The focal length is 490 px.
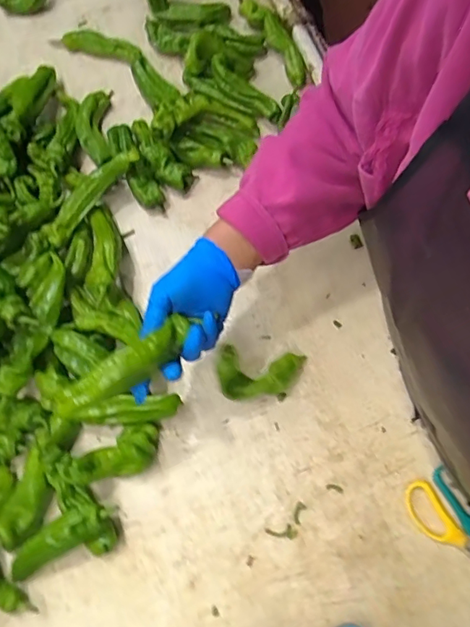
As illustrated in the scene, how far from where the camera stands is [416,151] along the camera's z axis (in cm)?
31.5

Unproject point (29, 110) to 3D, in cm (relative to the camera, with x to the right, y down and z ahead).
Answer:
(-32.0, -31.7, 76.7)

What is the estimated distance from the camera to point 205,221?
0.73 metres

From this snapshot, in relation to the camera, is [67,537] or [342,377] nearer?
[67,537]

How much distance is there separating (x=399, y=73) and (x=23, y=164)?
1.885 ft

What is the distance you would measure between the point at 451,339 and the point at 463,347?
0.01m

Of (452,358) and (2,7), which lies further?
(2,7)

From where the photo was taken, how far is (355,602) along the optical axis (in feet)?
1.78

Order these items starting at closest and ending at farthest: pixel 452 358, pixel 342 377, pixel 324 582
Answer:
pixel 452 358, pixel 324 582, pixel 342 377

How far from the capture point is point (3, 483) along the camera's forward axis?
60.1 centimetres

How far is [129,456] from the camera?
58.9 cm

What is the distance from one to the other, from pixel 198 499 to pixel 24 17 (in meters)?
0.86

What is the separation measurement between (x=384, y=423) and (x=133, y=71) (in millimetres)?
646

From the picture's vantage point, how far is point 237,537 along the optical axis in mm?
575

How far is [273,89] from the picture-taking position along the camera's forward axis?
772 mm

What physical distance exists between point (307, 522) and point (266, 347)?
216 mm

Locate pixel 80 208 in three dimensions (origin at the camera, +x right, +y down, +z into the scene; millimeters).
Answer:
(-216, -147, 687)

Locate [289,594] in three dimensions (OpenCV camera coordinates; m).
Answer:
(0.062, 0.316, 0.552)

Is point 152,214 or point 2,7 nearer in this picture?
point 152,214

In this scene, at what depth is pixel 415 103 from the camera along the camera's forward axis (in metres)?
0.35

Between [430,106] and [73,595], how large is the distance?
61.0 cm

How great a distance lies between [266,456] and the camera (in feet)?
1.97

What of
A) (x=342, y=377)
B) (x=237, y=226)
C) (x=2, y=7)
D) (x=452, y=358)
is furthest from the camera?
(x=2, y=7)
